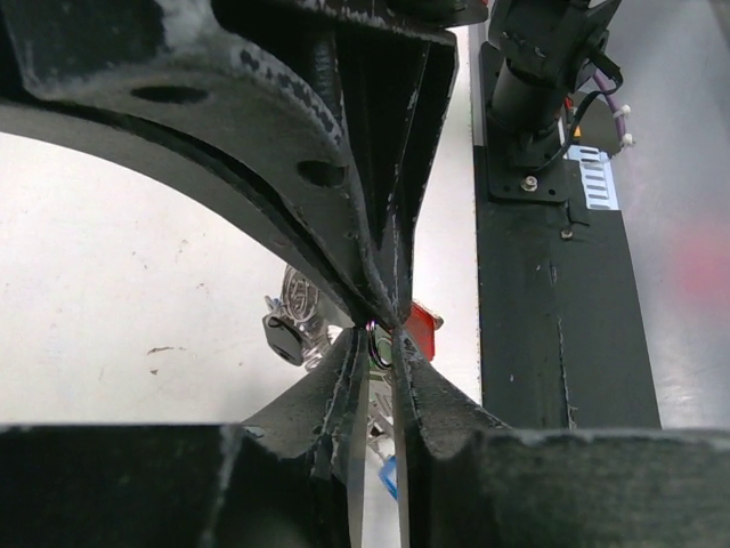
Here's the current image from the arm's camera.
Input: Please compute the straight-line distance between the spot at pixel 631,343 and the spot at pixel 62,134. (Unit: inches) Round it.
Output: 15 inches
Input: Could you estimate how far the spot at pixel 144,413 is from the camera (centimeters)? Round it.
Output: 34 centimeters
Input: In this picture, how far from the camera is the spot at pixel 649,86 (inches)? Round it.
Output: 19 inches
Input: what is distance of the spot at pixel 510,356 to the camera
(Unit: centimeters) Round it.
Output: 36 centimeters
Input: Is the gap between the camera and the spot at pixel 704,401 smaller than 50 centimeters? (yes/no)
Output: yes
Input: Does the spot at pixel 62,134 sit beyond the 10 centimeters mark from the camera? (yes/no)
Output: no
